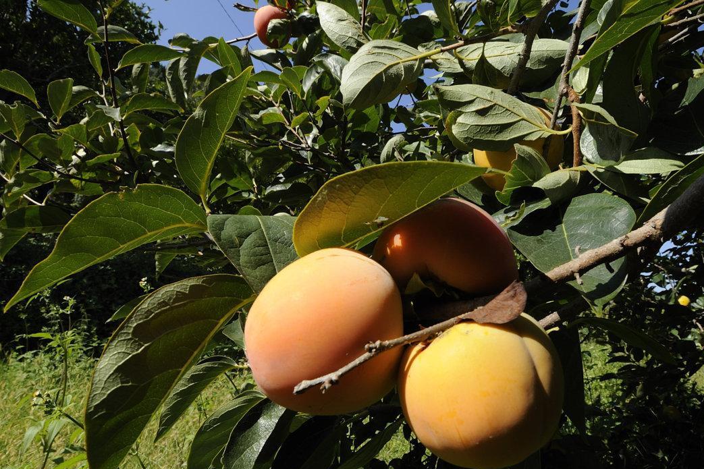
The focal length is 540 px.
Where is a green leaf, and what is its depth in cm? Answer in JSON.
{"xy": [152, 364], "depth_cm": 24.7}
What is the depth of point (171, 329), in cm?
25.4
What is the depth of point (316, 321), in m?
0.231
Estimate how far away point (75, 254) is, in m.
0.250
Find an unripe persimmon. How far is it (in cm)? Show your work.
Position in the image: (324, 330)
Edges: (281, 404), (368, 258)
Size in the image = sqrt((368 - 281)^2 + (404 - 258)^2) = 170 px
Physical size: about 7.5 cm
Depth = focal length * physical size / size in the image = 540 * 7.5 / 170 = 23.8 cm
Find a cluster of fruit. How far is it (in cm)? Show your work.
Position in the image: (434, 376)
Edges: (265, 287), (563, 390)
Size in the image = sqrt((563 - 265)^2 + (390 - 287)^2) = 315 px
Physical size: about 13.8 cm
Depth = focal length * physical size / size in the image = 540 * 13.8 / 315 = 23.7 cm
